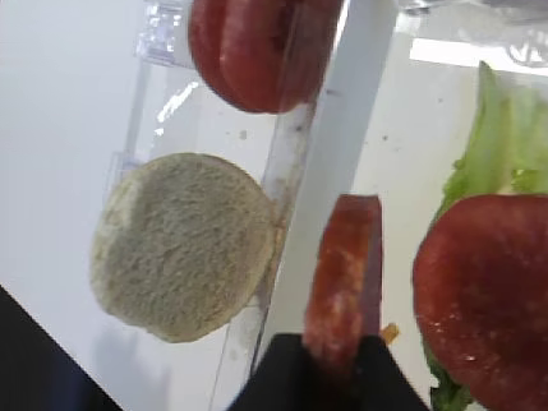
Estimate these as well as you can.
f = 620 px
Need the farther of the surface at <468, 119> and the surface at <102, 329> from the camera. surface at <102, 329>
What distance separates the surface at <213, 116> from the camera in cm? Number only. 36.3
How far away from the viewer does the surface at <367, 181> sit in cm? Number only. 27.3
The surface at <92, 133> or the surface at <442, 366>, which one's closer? surface at <442, 366>
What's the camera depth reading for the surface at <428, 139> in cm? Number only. 24.9
